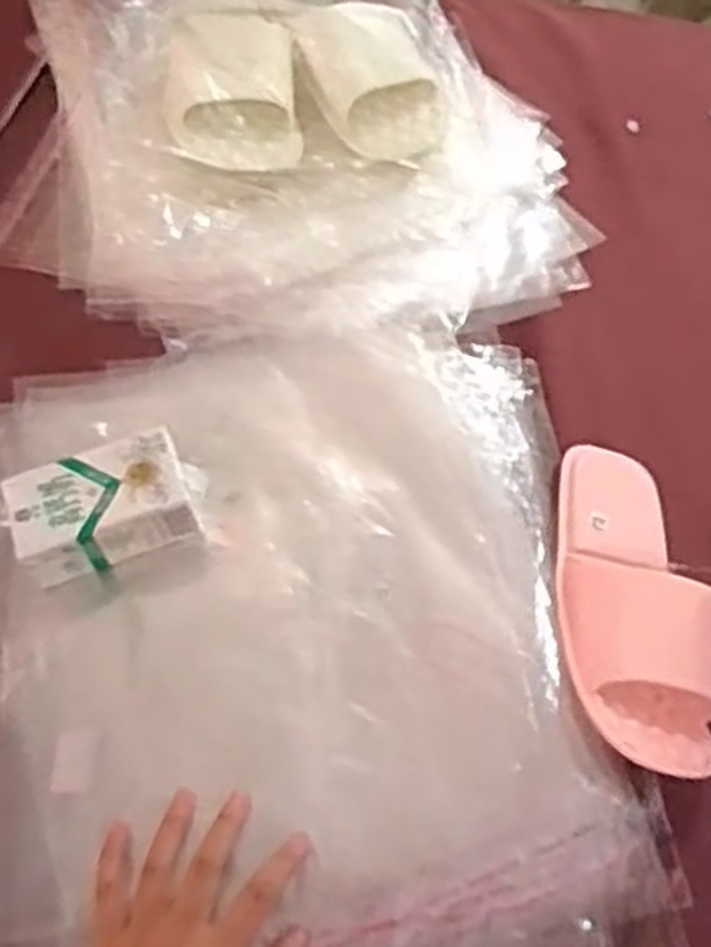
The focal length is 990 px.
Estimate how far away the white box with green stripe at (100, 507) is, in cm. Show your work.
Opposite edges: (11, 542), (186, 483)
Physical size: about 11.9 cm
Size in the image = sqrt((186 - 11)^2 + (542 - 483)^2) = 185 px
Distance = focal length * physical size / size in the image = 990 * 11.9 / 185 = 63.7 cm
